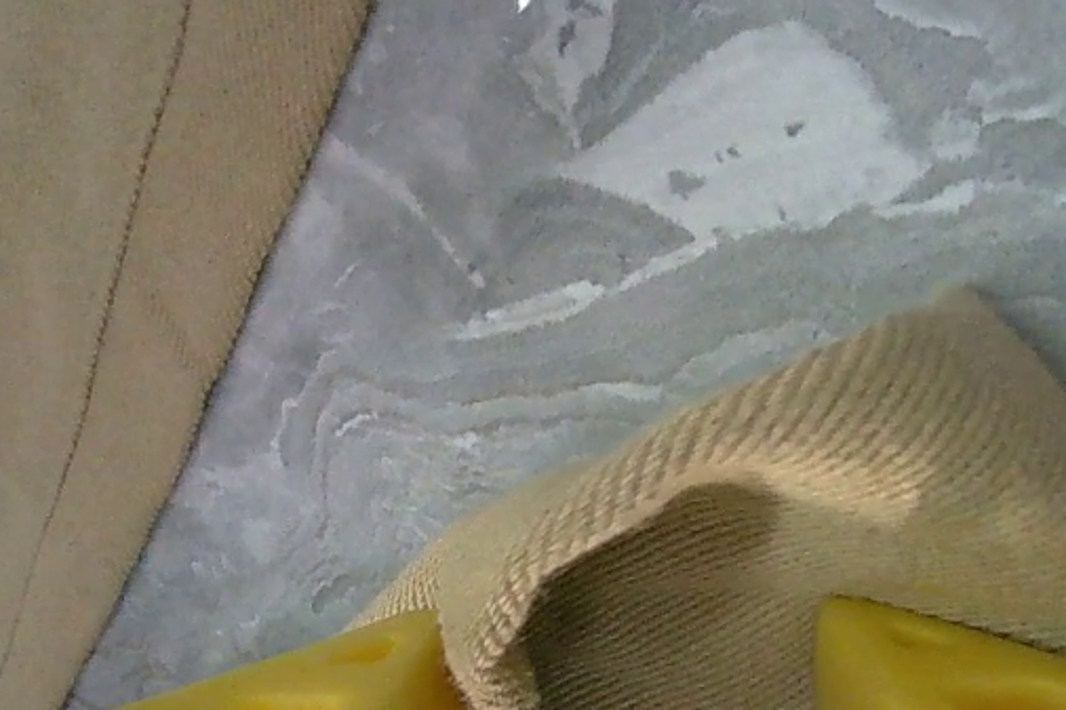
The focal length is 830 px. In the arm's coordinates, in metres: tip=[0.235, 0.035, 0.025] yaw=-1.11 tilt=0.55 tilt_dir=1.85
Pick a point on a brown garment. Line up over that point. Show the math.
Brown garment: pixel (624, 605)
Where the gripper would land: (644, 637)
Gap right in the picture ≈ -0.003 m
Gap up in the picture ≈ 0.004 m
Picture right, in the arm's axes = (cos(yaw), sin(yaw)) = (cos(-1.11), sin(-1.11)) = (0.445, -0.896)
Picture up, in the arm's axes = (-sin(yaw), cos(yaw)) = (0.896, 0.445)
Move = gap right × picture right + gap up × picture up = -0.003 × (0.445, -0.896) + 0.004 × (0.896, 0.445) = (0.002, 0.004) m
Goal = tip + move = (0.235, 0.035) + (0.002, 0.004) = (0.237, 0.039) m
Length of the move = √(0.002² + 0.004²) = 0.004 m
Lined up before the move (within 0.02 m)? 0.004 < 0.02, so yes
